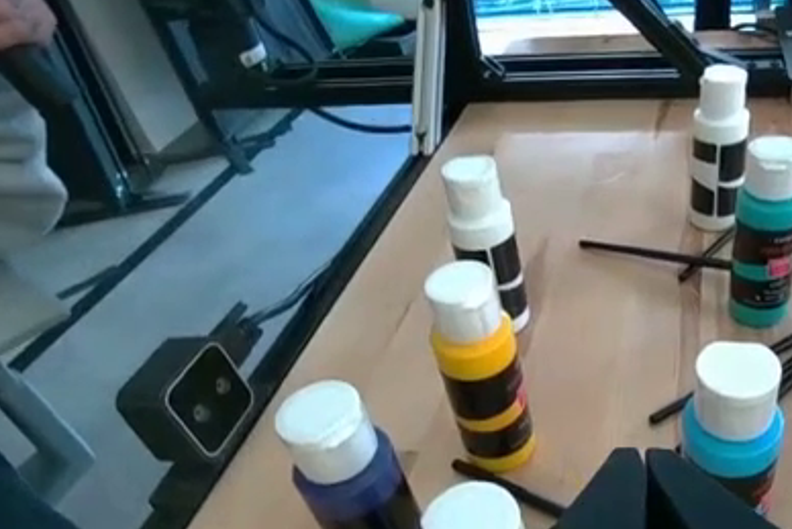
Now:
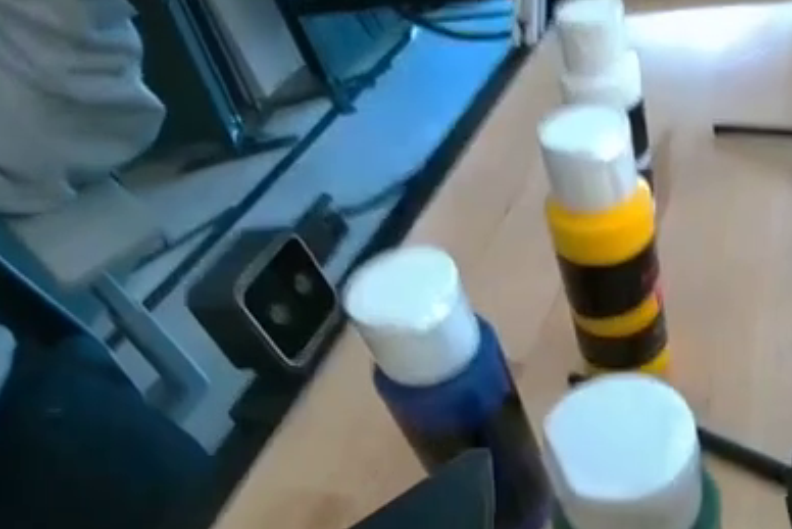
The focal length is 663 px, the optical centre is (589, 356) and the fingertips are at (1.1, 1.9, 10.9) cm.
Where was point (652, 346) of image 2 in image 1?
[519, 437]
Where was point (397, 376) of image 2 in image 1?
[313, 477]
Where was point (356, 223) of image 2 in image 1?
[266, 326]
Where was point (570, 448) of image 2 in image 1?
out of view
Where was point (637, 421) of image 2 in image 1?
[481, 518]
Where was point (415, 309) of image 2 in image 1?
[328, 431]
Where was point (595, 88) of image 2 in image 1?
[475, 229]
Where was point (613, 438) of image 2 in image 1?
out of view
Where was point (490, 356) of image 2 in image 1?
[386, 457]
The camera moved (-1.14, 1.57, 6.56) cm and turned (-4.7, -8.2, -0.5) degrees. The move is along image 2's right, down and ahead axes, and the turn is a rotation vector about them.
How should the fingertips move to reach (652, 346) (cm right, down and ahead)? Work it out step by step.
In image 1: (519, 437)
Lens distortion: small
Corrected for the turn = (519, 437) rotated by (4.7, 8.2, 0.5) degrees = (614, 382)
Shift in x = 614 − 652 = -38 px
Pixels from centre = 614 − 589 = 25 px
Depth = (focal length × move right − pixels from centre × move ahead) ÷ shift = (663 × (-1.14) − 25 × 6.56) ÷ (-38) = (-755.82 − 164) ÷ (-38) = -919.82 ÷ (-38) = 24.2 cm
Right of the camera = (x − centre x) × depth ÷ focal length = (652 − 589) × 24.2 ÷ 663 = 2.3 cm
Down from the camera = (y − centre y) × depth ÷ focal length = (346 − 356) × 24.2 ÷ 663 = -0.4 cm
Offset = (right, down, depth) − fingertips = (2.3, -0.4, 24.2) − (1.1, 1.9, 10.9) = (1.2, -2.3, 13.3) cm
Between the fingers? no
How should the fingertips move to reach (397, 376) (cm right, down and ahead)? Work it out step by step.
In image 1: (313, 477)
Lens distortion: small
Corrected for the turn = (313, 477) rotated by (4.7, 8.2, 0.5) degrees = (420, 415)
Shift in y = 415 − 376 = 39 px
Pixels from centre = 415 − 356 = 59 px
Depth = (focal length × move down − pixels from centre × move ahead) ÷ shift = (663 × 1.57 − 59 × 6.56) ÷ 39 = (1040.91 − 387.04) ÷ 39 = 653.87 ÷ 39 = 16.8 cm
Right of the camera = (x − centre x) × depth ÷ focal length = (397 − 589) × 16.8 ÷ 663 = -4.9 cm
Down from the camera = (y − centre y) × depth ÷ focal length = (376 − 356) × 16.8 ÷ 663 = 0.5 cm
Offset = (right, down, depth) − fingertips = (-4.9, 0.5, 16.8) − (1.1, 1.9, 10.9) = (-6.0, -1.4, 5.9) cm
Between the fingers? no
